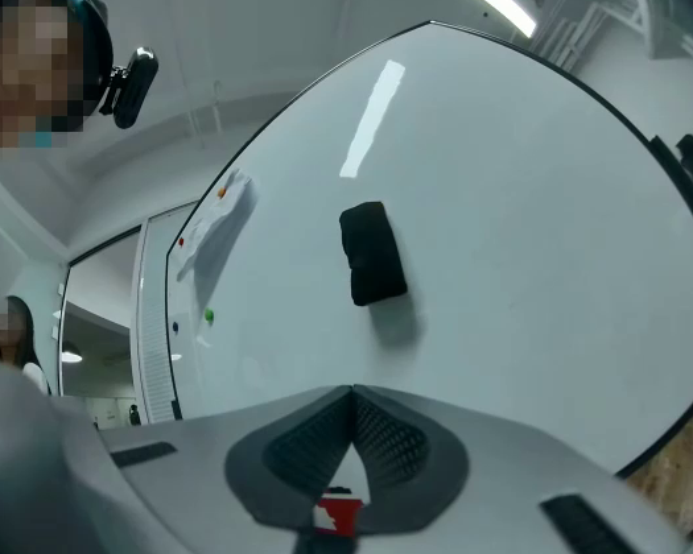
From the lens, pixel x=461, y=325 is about 170 mm away.
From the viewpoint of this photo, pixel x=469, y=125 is 202 mm away.
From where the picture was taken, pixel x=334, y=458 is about 84 mm away.
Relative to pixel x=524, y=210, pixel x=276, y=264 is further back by 149 mm.
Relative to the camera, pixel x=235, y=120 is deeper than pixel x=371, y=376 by 1377 mm.
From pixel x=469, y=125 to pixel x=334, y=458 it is 361 mm.
